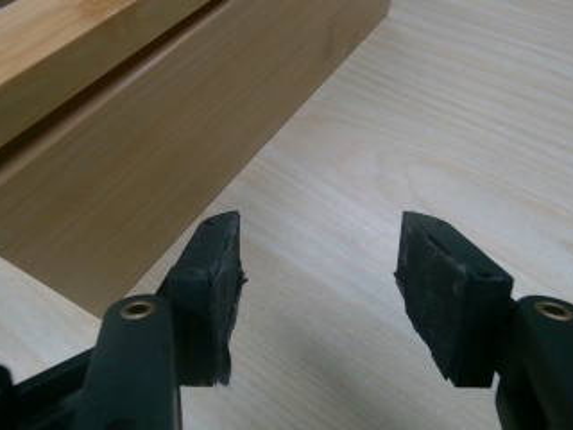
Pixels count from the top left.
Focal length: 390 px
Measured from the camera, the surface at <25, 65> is 7.7 cm away.
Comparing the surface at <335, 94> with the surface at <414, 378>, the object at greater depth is the surface at <335, 94>.
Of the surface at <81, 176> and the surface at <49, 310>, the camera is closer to the surface at <81, 176>.
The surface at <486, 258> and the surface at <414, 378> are 7.4 cm apart.
